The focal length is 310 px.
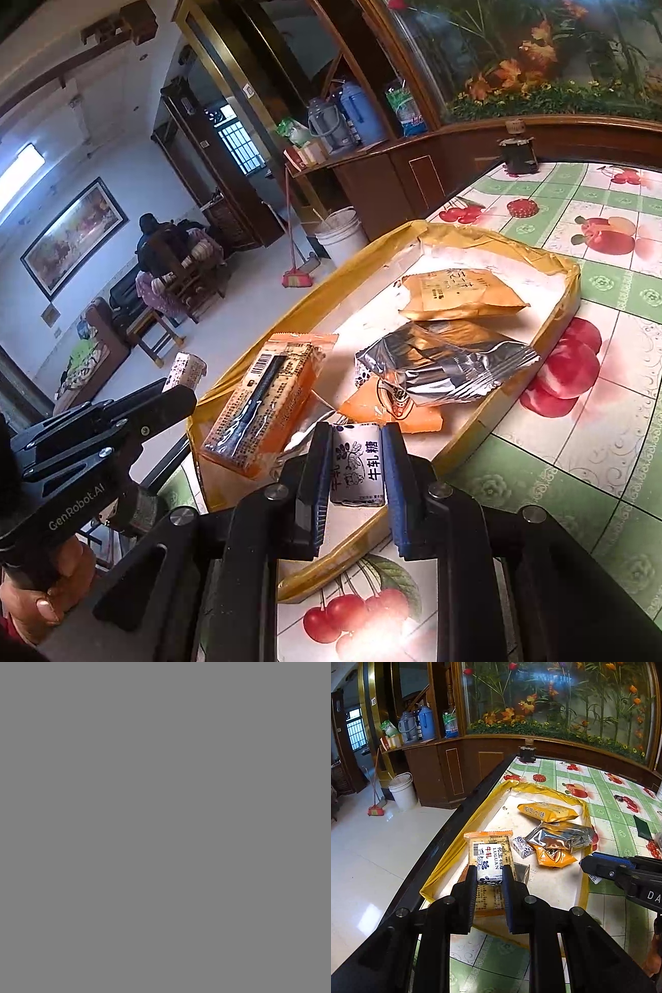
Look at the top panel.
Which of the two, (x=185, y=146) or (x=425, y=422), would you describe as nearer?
(x=425, y=422)

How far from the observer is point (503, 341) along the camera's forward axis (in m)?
0.15

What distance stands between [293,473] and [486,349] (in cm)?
11.4

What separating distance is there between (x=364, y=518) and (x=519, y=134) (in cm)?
54.0

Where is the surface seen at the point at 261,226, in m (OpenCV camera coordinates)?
(-0.856, -1.272, 3.588)

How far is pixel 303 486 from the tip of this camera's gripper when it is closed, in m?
0.05

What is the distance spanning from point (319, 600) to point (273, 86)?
2.29m

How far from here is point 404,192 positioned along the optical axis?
131.3cm

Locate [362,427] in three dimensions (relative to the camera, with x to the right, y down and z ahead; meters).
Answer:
(0.012, 0.037, 0.115)

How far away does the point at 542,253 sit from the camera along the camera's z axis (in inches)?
7.48

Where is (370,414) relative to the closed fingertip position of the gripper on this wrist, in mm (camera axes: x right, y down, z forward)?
(12, 5, 56)

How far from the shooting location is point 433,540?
0.202 feet

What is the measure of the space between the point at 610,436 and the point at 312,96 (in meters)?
2.28

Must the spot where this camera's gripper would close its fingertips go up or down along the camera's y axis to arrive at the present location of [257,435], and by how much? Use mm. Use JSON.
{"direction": "down", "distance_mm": 21}

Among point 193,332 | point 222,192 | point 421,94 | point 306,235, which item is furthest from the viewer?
point 222,192

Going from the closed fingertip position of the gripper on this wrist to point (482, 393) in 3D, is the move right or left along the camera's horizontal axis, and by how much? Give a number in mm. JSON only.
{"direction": "right", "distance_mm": 62}

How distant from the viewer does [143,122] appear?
340.9 centimetres

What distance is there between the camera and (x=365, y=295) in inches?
12.00

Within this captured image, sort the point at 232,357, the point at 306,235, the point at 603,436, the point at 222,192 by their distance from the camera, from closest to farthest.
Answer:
1. the point at 603,436
2. the point at 232,357
3. the point at 306,235
4. the point at 222,192

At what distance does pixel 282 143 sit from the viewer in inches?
68.54

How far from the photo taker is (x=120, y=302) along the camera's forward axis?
12.427 feet

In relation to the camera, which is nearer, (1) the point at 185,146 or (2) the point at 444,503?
(2) the point at 444,503

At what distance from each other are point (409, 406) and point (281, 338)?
122mm

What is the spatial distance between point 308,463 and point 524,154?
52.2cm

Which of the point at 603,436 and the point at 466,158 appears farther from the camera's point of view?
the point at 466,158

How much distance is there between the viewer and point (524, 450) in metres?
0.14

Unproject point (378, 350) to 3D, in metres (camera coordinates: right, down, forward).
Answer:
(0.029, 0.012, 0.194)
